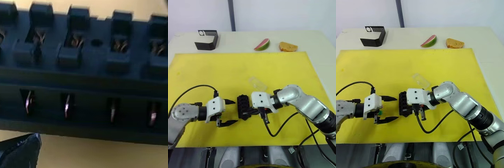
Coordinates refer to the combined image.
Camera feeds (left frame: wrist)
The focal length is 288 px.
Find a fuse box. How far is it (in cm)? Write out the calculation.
Pixel: (97, 80)
Opposite edges: (91, 138), (102, 18)
Size in pixels = √((102 − 91)² + (138 − 18)²) = 121 px
Physical size ≈ 4.6 cm
Depth = focal length × physical size ÷ size in pixels = 288 × 4.6 ÷ 121 = 10.9 cm
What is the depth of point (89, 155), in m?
0.114
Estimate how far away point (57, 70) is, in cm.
9.8
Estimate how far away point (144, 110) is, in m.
0.106
